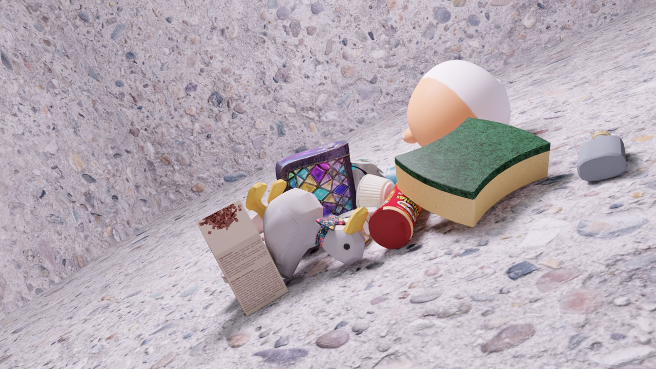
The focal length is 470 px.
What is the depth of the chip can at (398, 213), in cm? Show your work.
Opposite edges: (413, 201), (378, 244)
Real size across the line of sight ≈ 11.5 cm
Size in the image = √((413 - 378)² + (244 - 201)²) = 55 px
Depth = focal length × real size / size in the image = 470 × 11.5 / 55 = 98.3 cm
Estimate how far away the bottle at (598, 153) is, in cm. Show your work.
Opposite edges: (601, 131), (601, 180)
Real size across the line of sight ≈ 8.9 cm
Size in the image = 180 - 131 = 49 px
Depth = focal length × real size / size in the image = 470 × 8.9 / 49 = 85.4 cm
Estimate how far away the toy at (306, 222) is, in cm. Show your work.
Opposite edges: (247, 209), (366, 209)
Real size across the line of sight ≈ 24.8 cm
Size in the image = 366 - 247 = 119 px
Depth = focal length × real size / size in the image = 470 × 24.8 / 119 = 97.9 cm
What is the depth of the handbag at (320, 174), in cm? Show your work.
Opposite edges: (276, 178), (354, 178)
Real size across the line of sight ≈ 19.0 cm
Size in the image = 354 - 276 = 78 px
Depth = focal length × real size / size in the image = 470 × 19.0 / 78 = 114.5 cm
